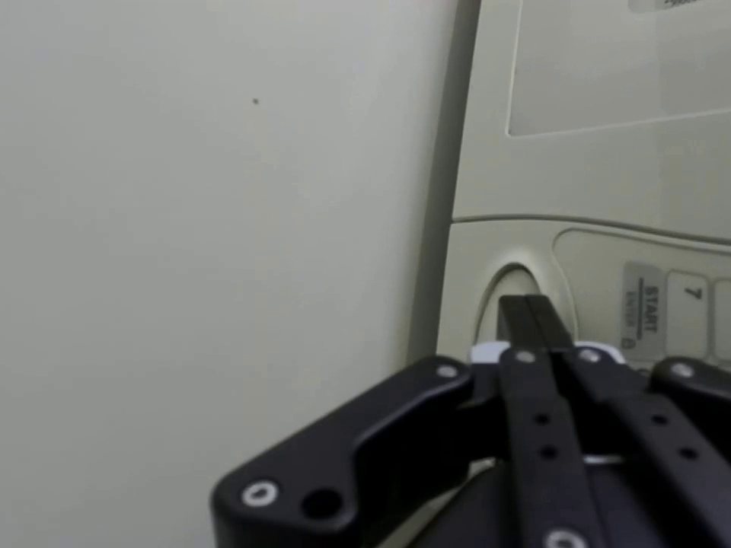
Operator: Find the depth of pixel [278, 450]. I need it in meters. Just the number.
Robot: 0.098
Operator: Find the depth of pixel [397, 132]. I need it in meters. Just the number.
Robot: 0.192
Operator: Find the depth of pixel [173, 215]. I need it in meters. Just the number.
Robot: 0.128
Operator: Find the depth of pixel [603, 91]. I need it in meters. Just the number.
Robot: 0.174
